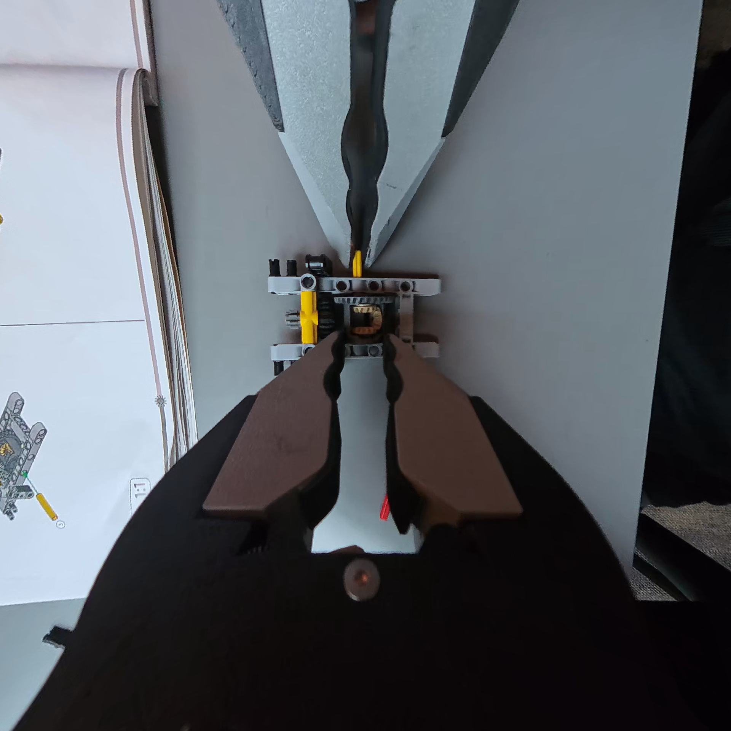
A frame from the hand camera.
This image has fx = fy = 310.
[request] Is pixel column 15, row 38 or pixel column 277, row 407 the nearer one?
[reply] pixel column 277, row 407
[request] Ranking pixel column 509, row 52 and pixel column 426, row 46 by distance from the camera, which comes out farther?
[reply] pixel column 509, row 52
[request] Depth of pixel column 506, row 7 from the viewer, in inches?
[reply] 3.6
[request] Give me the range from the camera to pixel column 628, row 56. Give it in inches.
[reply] 6.3
